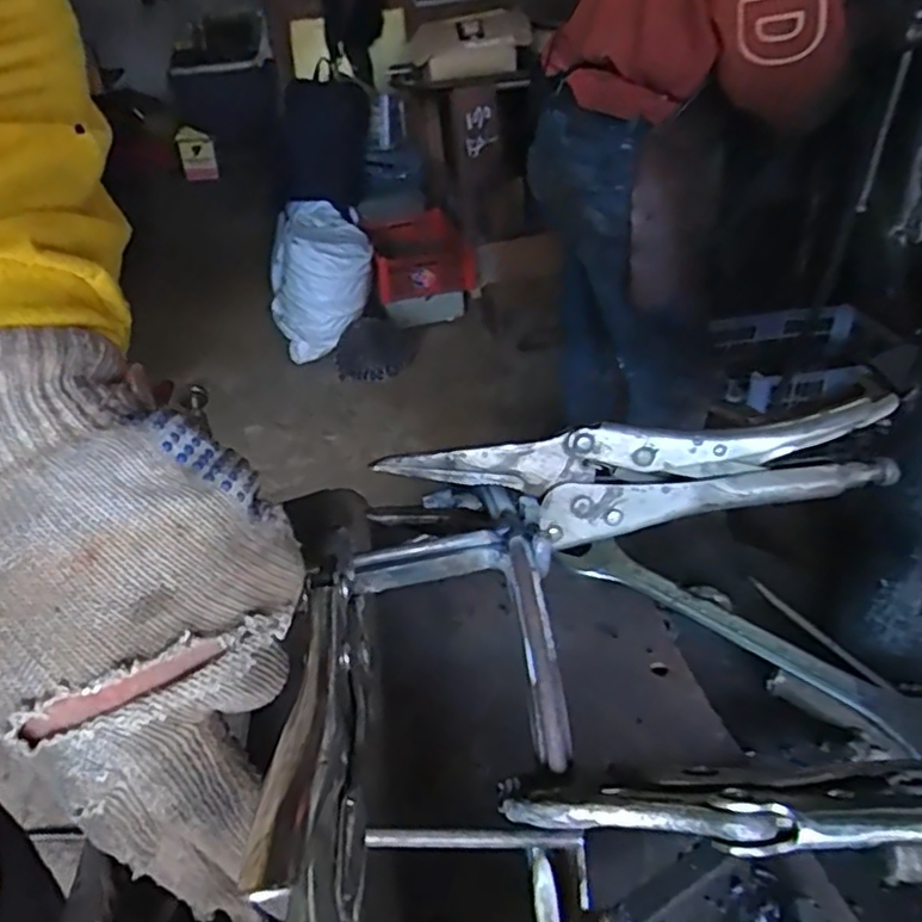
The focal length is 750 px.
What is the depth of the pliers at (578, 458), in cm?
29.5
